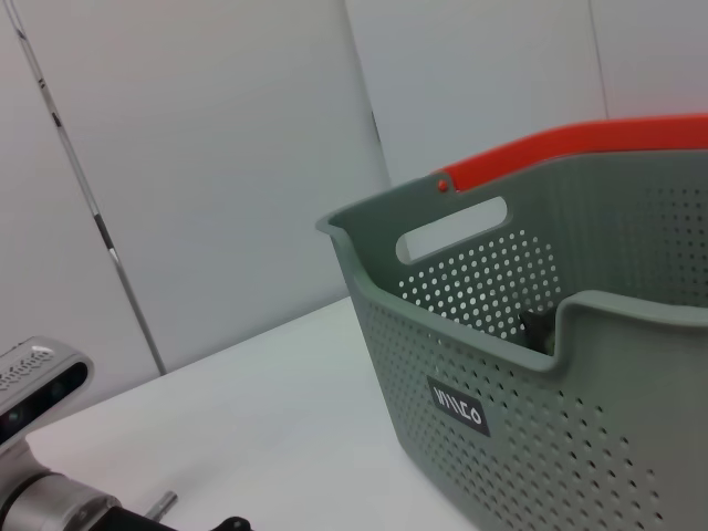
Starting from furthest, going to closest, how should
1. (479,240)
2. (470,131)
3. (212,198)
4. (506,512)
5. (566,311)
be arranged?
(212,198) → (470,131) → (479,240) → (506,512) → (566,311)

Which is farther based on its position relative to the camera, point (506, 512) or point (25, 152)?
point (25, 152)

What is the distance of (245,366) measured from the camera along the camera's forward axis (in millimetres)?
804

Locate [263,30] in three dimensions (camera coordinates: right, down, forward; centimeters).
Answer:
(-11.9, -29.2, 82.9)

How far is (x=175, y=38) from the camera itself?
79.1 cm

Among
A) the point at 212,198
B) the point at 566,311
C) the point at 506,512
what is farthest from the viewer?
the point at 212,198

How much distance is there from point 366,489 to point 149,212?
18.41 inches

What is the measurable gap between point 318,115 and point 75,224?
12.86 inches

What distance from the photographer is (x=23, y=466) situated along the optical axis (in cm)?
42.3

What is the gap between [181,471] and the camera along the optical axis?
61.4cm

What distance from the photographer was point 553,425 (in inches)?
11.76

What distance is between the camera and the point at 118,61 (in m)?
0.772

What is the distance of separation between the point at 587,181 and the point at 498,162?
0.247 ft

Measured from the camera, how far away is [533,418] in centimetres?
31.2

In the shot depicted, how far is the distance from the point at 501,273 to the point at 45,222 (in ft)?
1.724

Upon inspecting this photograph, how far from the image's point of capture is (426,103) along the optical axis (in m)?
0.785

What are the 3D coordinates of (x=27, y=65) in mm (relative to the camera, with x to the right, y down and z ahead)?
(-364, -220, 738)

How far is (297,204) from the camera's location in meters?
0.892

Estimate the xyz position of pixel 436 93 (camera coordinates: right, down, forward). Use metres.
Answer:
(0.086, -0.197, 0.762)

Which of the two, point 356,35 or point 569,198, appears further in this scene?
point 356,35

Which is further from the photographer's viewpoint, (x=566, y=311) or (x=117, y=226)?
(x=117, y=226)

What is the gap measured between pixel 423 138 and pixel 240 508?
481 mm

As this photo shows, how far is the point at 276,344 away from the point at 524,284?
36.5cm
